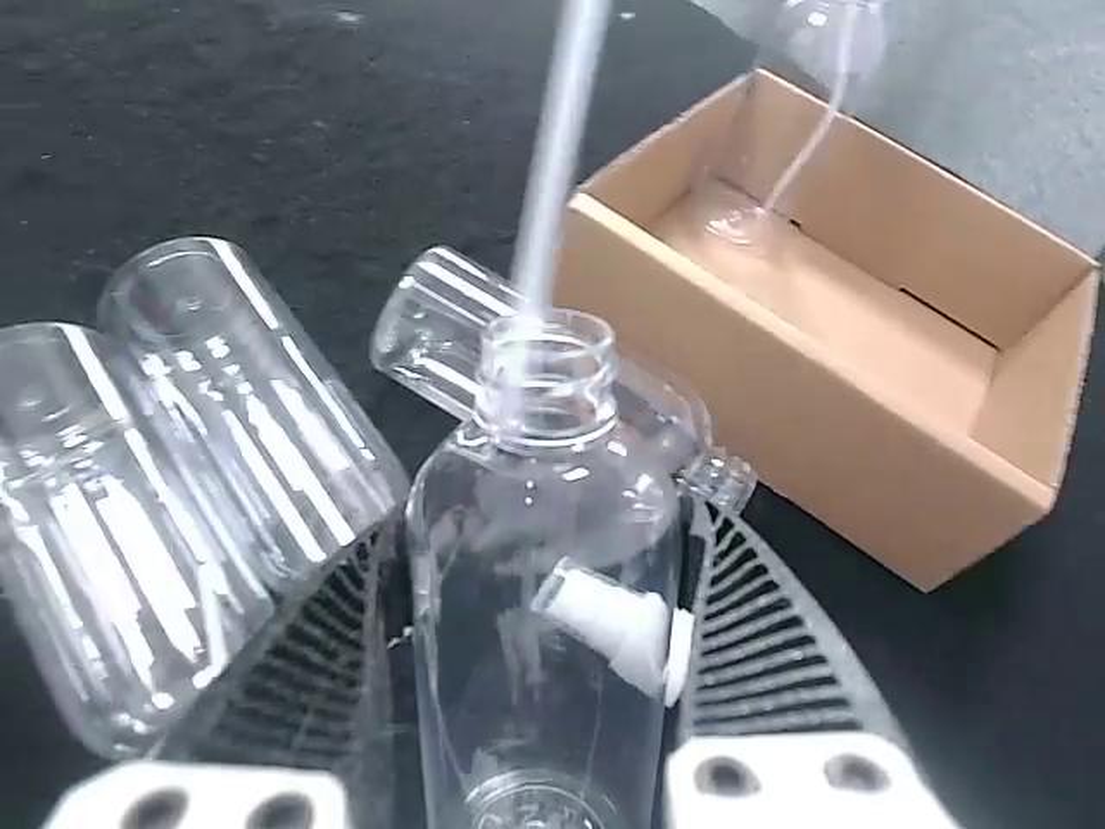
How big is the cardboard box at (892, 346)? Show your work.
Physical span ≈ 16.1 cm
Opposite edges: (617, 160), (1064, 463)
Apparent span = √((1064 - 617)² + (463 - 160)²) = 540 px
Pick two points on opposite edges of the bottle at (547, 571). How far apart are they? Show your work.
Physical span ≈ 4.0 cm
Opposite edges: (413, 580), (679, 564)
Apparent span = √((679 - 413)² + (580 - 564)²) = 266 px
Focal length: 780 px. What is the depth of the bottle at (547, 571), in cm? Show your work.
Depth = focal length · physical span / apparent span = 780 · 4.0 / 266 = 11.7 cm
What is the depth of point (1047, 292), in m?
0.30
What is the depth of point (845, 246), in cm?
34.0
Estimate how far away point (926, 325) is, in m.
0.33
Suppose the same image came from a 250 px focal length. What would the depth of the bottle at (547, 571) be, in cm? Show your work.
Depth = focal length · physical span / apparent span = 250 · 4.0 / 266 = 3.8 cm
